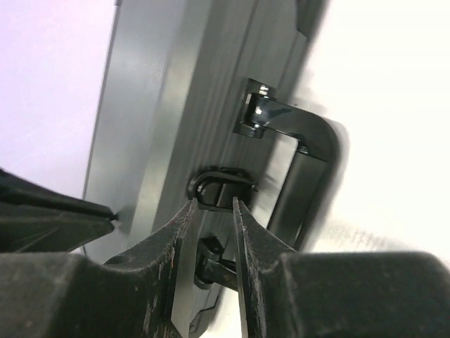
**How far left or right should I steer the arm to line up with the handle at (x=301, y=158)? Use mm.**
53 mm to the right

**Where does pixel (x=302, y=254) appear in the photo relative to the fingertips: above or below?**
below

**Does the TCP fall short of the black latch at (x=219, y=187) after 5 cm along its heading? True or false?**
false

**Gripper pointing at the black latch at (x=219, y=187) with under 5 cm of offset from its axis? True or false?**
true

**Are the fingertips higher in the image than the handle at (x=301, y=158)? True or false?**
false

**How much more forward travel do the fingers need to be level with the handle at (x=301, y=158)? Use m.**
0.035 m

